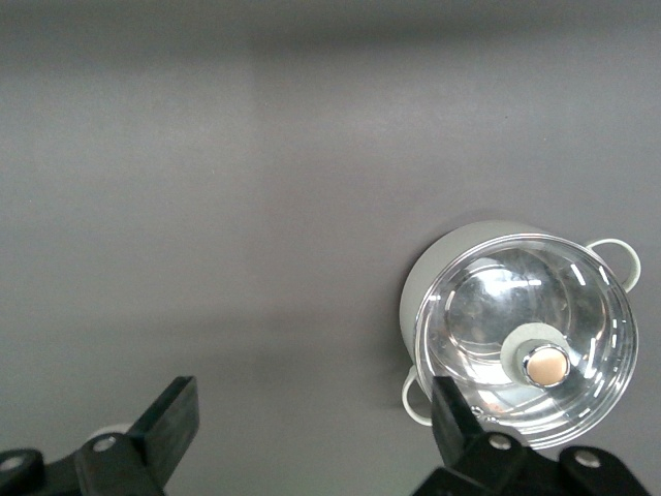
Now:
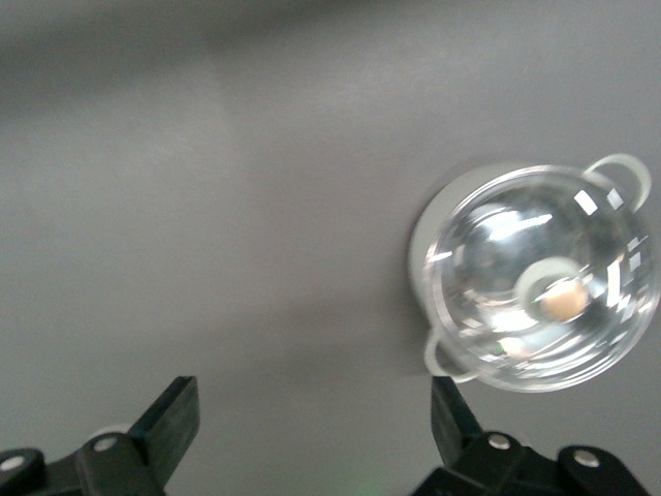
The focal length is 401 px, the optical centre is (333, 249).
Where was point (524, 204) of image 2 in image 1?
[520, 264]
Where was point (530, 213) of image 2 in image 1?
[524, 275]
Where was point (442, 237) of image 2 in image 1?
[441, 280]
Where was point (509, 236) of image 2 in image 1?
[501, 292]
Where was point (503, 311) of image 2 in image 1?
[482, 363]
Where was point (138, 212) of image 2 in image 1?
[144, 192]
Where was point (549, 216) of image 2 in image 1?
[542, 282]
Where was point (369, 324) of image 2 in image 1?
[348, 350]
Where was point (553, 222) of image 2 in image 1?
[544, 288]
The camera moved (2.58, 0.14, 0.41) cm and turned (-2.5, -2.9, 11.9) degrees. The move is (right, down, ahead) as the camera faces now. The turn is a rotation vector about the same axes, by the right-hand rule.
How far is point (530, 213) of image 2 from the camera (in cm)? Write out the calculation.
Same point in image 1: (524, 275)
Lens distortion: small
Without the rotation = (524, 275) rotated by (2.5, 2.9, -11.9) degrees = (549, 215)
Shift in x = 549 - 530 = 19 px
Pixels from centre = 549 - 333 = 216 px
Depth = (focal length * move right - pixels from centre * move ahead) / shift = (401 * 2.58 - 216 * 0.41) / 19 = (1034.58 - 88.56) / 19 = 946.02 / 19 = 49.8 cm
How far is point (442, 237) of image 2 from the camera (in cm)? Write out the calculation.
Same point in image 1: (441, 280)
Lens distortion: small
Without the rotation = (441, 280) rotated by (2.5, 2.9, -11.9) degrees = (465, 238)
Shift in x = 465 - 442 = 23 px
Pixels from centre = 465 - 333 = 132 px
Depth = (focal length * move right - pixels from centre * move ahead) / shift = (401 * 2.58 - 132 * 0.41) / 23 = (1034.58 - 54.12) / 23 = 980.46 / 23 = 42.6 cm
